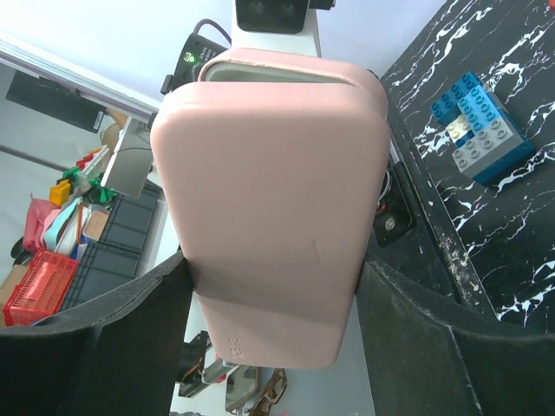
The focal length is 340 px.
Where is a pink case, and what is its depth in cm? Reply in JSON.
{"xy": [272, 168], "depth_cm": 10.1}
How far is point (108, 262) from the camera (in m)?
2.22
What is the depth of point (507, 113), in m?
0.40
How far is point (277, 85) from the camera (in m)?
0.10
